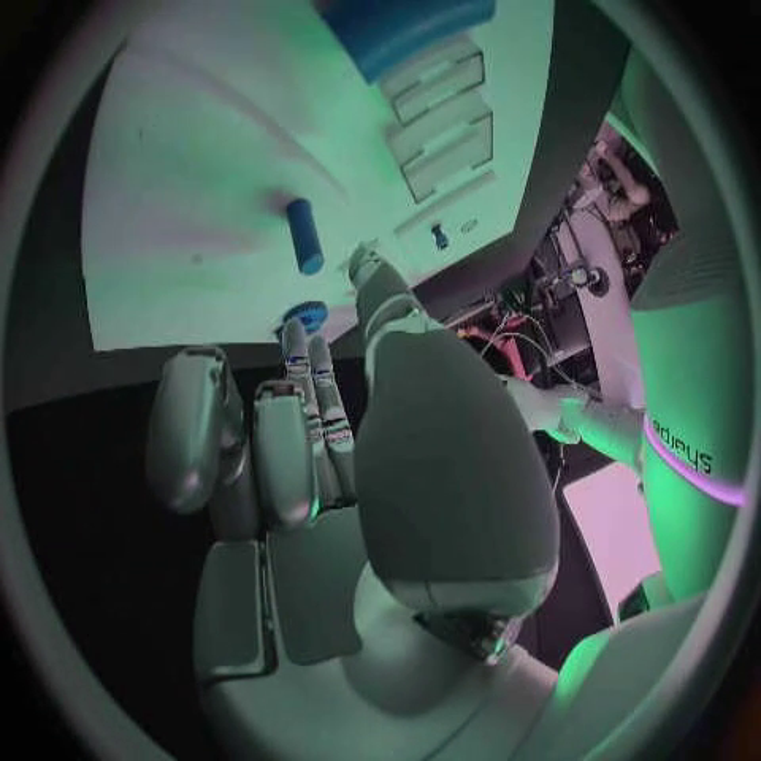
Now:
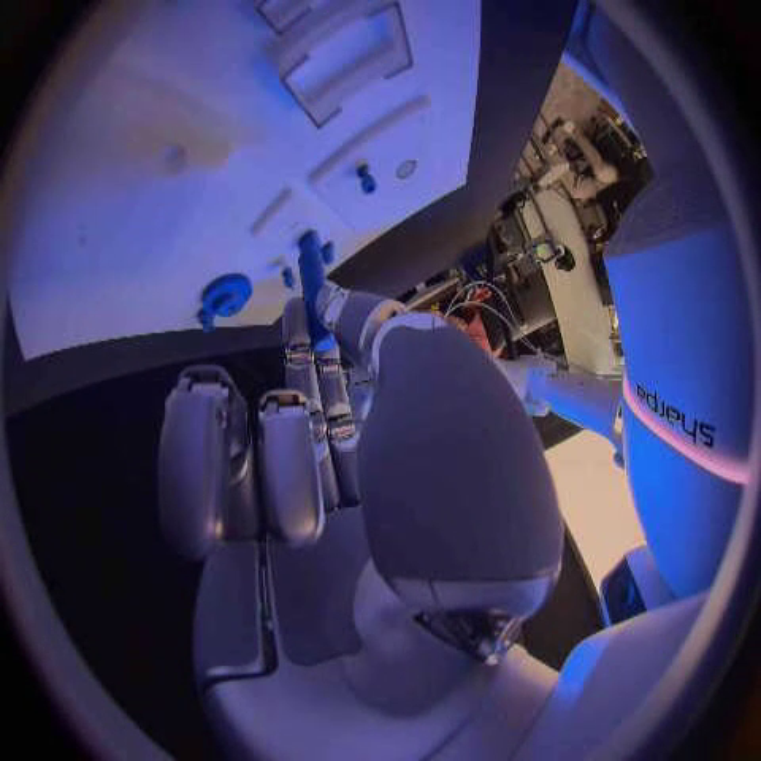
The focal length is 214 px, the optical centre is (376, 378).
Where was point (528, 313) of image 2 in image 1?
[563, 339]
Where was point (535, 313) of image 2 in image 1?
[569, 339]
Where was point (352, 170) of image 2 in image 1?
[429, 227]
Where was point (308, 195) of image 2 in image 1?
[391, 244]
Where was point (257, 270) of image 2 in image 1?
[334, 299]
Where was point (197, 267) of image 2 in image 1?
[287, 293]
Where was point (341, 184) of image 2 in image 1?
[418, 237]
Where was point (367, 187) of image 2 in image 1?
[441, 245]
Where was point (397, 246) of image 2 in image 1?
[448, 281]
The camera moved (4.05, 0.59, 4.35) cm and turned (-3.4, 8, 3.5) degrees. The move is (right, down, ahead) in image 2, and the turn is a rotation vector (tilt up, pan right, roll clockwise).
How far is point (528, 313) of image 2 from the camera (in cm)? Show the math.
In image 1: (563, 339)
Lens distortion: too large to triangulate
Estimated depth ≈ 122.7 cm
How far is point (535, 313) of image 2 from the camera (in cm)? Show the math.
In image 1: (569, 339)
Lens distortion: too large to triangulate
Estimated depth ≈ 121.9 cm
